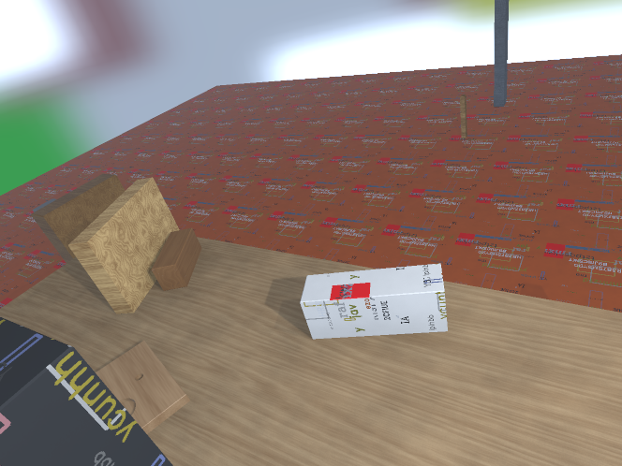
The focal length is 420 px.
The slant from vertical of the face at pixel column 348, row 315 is 0 degrees.
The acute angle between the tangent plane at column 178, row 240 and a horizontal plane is 0 degrees.
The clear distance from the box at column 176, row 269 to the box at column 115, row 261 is 9 millimetres.
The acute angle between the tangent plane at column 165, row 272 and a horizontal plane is 90 degrees.
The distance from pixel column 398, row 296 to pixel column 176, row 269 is 312 millimetres.
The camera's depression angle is 32 degrees.
